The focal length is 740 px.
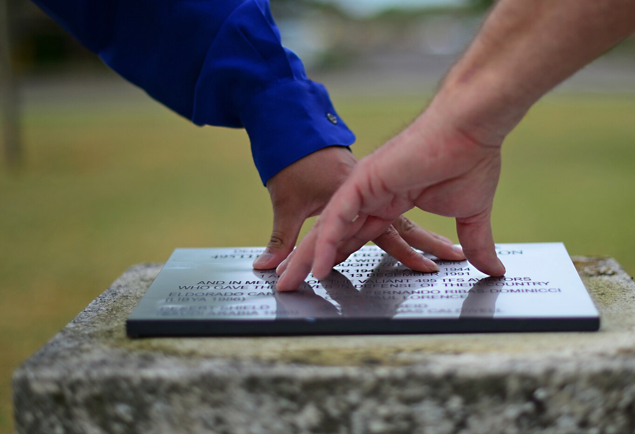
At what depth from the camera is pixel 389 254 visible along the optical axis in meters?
1.72

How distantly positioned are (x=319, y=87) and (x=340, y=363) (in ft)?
2.53

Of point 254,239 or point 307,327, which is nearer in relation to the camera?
point 307,327

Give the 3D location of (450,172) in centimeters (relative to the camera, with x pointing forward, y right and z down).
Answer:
(123, 22, -7)

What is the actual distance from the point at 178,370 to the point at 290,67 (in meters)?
0.78

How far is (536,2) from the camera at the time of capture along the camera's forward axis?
1.09 meters

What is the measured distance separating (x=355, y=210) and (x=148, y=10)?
2.58 feet

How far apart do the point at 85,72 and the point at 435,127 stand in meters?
26.7

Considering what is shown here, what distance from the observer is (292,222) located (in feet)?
5.41

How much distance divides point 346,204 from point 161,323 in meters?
0.41

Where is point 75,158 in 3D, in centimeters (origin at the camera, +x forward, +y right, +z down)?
(929, -298, -73)

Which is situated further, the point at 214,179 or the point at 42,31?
the point at 42,31

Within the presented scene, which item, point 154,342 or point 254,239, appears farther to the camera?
point 254,239

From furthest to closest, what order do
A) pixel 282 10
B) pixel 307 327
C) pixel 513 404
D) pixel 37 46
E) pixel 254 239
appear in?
1. pixel 282 10
2. pixel 37 46
3. pixel 254 239
4. pixel 307 327
5. pixel 513 404

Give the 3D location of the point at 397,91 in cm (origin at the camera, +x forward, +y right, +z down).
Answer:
(1869, 206, -321)

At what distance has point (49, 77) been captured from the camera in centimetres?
2464

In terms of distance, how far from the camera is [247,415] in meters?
1.18

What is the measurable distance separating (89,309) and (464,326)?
2.61ft

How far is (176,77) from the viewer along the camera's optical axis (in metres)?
1.75

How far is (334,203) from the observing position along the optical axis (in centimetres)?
125

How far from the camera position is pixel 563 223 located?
5595mm

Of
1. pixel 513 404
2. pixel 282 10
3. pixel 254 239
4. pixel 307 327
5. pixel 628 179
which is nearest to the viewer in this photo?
pixel 513 404

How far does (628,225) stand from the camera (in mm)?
5549
